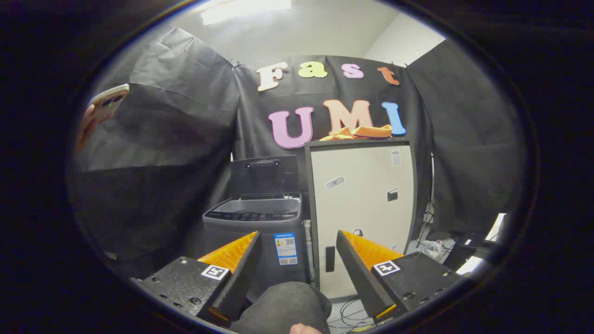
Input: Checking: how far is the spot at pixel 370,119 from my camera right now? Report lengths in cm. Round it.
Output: 85 cm
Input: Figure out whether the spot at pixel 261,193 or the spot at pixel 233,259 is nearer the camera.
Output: The spot at pixel 233,259
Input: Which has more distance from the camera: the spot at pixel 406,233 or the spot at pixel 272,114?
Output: The spot at pixel 272,114
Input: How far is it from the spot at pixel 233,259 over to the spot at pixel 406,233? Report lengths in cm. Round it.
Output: 57 cm
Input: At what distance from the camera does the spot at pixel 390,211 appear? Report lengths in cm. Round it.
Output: 41 cm
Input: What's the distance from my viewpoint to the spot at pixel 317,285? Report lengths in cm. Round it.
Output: 44 cm
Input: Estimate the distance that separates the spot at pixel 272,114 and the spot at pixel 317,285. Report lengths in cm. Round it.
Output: 108 cm
